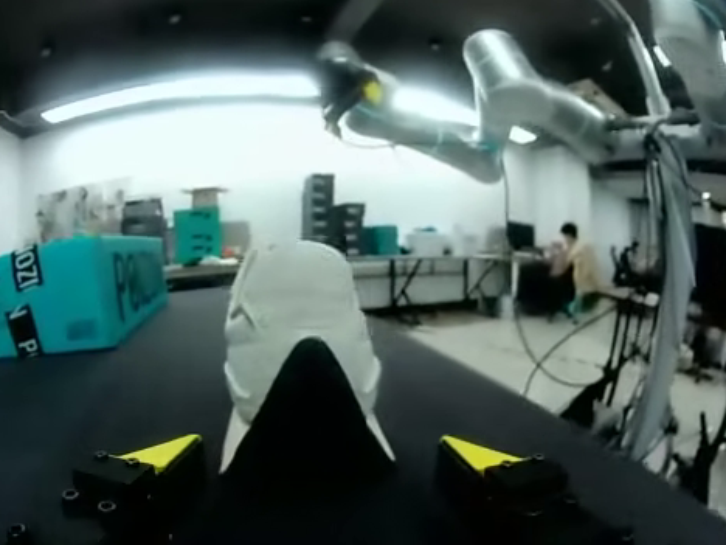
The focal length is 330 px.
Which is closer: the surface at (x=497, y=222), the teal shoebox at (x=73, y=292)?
The teal shoebox at (x=73, y=292).
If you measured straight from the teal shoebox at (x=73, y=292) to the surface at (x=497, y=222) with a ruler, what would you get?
4.55m.
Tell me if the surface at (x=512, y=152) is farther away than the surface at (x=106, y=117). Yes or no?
Yes.
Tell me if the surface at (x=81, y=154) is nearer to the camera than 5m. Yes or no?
Yes.
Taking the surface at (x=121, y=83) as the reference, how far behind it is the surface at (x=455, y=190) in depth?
1.66m.
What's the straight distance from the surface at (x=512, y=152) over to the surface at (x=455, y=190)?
1.44m.
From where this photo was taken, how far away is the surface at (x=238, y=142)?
3.01m.
